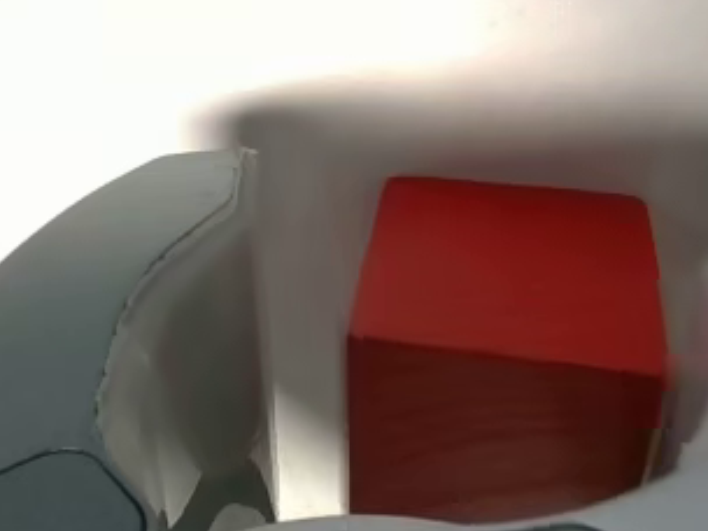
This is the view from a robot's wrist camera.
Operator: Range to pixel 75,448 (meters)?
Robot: Its depth is about 0.074 m.
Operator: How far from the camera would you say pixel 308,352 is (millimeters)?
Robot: The depth is 175 mm.
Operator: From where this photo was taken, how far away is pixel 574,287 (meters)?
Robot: About 0.120 m from the camera.
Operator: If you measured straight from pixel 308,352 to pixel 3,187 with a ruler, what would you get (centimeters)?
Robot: About 6.6 cm.
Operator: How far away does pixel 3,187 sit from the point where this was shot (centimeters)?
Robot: Roughly 16.3 cm from the viewpoint.
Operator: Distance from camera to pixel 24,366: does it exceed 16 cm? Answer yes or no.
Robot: No.
